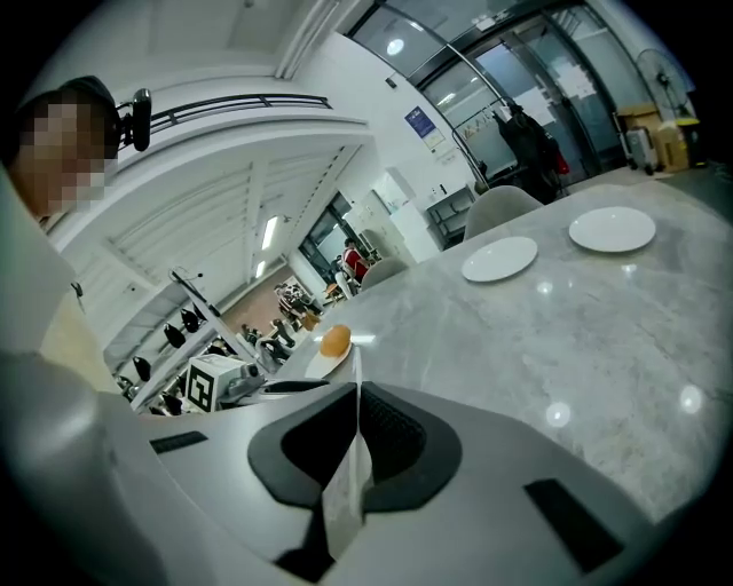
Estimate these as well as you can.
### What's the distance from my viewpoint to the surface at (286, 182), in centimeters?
254.0cm

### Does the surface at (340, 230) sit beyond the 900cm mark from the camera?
no

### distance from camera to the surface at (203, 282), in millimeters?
3010mm

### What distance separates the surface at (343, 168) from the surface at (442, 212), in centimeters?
215.1cm

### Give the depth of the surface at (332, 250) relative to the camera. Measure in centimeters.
489.8cm

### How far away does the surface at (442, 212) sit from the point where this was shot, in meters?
2.502m

